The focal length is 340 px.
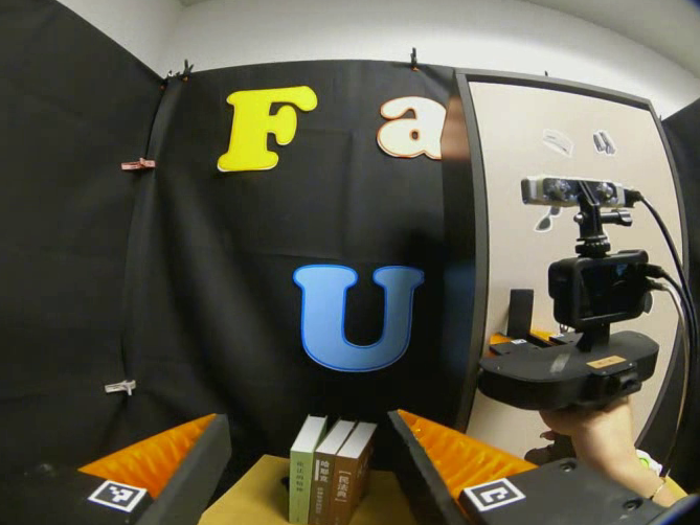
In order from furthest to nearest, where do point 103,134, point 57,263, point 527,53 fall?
point 527,53 → point 103,134 → point 57,263

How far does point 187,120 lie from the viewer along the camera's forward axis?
0.913 metres

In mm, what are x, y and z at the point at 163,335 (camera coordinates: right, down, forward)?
(-530, 243, 837)

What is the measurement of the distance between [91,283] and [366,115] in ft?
3.112

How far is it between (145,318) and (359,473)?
0.744 metres

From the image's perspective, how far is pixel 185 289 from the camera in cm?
85.3

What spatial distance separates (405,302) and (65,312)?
875mm

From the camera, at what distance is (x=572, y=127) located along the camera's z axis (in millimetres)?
399

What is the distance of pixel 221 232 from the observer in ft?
2.911

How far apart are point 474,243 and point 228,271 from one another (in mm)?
668

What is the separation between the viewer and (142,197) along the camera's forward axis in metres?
0.860

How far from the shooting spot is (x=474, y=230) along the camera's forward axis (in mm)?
432

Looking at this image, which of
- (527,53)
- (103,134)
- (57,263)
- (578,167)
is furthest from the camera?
(527,53)

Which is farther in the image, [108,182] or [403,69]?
[403,69]

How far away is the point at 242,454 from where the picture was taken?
83.4cm

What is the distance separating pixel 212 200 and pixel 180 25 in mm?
1078

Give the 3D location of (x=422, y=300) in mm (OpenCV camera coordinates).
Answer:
(192, 113, 865)

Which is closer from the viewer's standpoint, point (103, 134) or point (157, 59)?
point (103, 134)

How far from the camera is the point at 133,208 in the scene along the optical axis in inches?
33.59

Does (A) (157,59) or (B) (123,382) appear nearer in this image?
(B) (123,382)

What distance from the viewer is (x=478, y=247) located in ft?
1.393

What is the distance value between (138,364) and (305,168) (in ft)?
2.716

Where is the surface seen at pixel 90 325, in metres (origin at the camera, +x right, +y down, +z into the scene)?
(-0.673, 0.196, 0.673)
